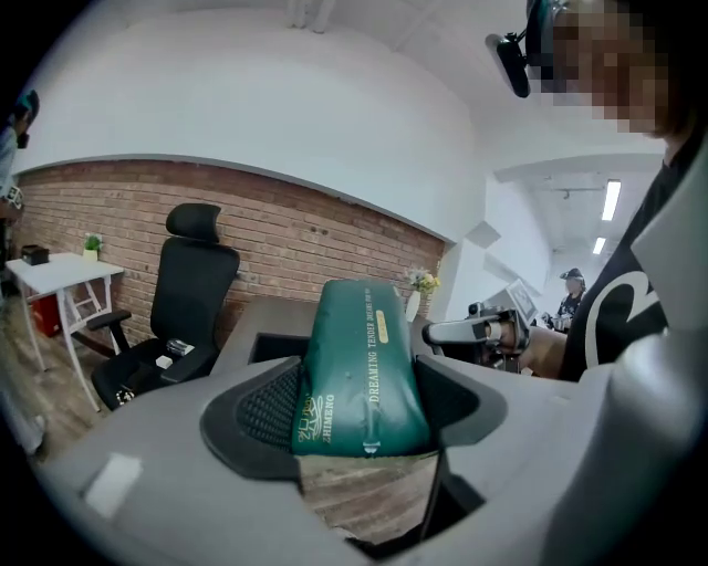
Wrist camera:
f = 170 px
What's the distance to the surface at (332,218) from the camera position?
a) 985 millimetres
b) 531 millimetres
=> a) 985 millimetres
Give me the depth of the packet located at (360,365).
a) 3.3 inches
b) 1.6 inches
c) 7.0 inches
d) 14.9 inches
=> a) 3.3 inches
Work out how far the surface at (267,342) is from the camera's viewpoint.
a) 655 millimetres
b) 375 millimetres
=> b) 375 millimetres
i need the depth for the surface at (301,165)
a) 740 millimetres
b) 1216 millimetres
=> a) 740 millimetres
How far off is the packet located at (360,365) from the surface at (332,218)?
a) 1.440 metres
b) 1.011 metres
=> b) 1.011 metres
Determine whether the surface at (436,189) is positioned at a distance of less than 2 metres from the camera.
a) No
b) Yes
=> b) Yes
